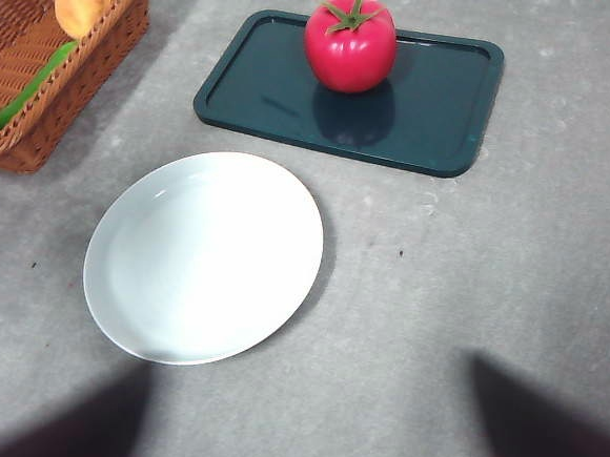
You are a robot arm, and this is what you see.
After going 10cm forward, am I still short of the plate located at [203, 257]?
Yes

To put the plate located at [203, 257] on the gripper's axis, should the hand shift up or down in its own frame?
down

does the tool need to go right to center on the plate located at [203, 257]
No

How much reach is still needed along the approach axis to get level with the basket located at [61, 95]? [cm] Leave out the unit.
35.7

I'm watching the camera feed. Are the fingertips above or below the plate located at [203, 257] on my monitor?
Below

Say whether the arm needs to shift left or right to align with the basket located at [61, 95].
left

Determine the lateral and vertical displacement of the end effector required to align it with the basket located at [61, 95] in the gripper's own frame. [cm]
left 23.0 / up 4.7

